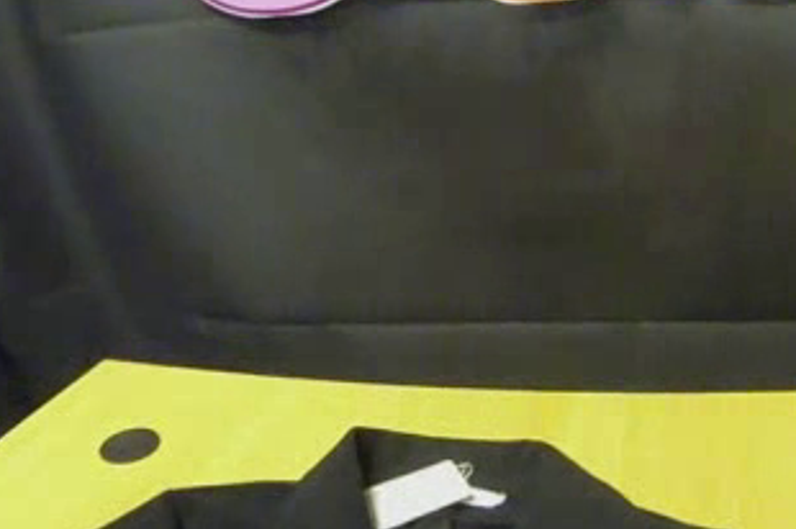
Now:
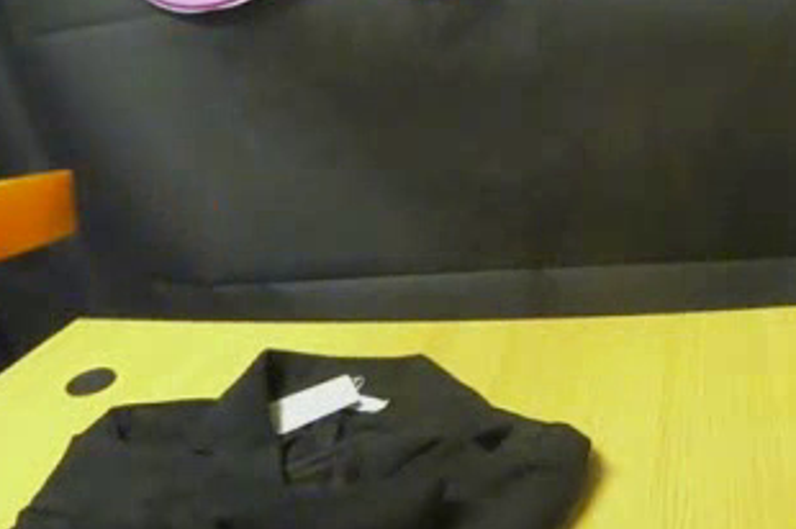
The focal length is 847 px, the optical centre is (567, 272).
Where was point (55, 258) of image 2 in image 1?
[77, 283]
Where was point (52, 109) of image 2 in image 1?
[82, 115]
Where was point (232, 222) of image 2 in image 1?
[286, 255]
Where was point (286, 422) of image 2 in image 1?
[383, 517]
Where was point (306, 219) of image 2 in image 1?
[374, 258]
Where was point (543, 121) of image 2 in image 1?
[656, 165]
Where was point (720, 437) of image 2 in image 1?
out of view
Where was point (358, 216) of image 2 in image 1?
[434, 258]
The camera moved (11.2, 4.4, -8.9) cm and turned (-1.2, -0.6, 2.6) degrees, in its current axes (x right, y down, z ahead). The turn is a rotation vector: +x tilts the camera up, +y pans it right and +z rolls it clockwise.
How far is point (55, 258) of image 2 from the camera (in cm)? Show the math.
Match in image 1: (77, 283)
Lens distortion: too large to triangulate
Estimated depth: about 101.7 cm
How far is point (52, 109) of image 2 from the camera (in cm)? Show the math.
Match in image 1: (82, 115)
Lens distortion: too large to triangulate
Estimated depth: about 93.0 cm
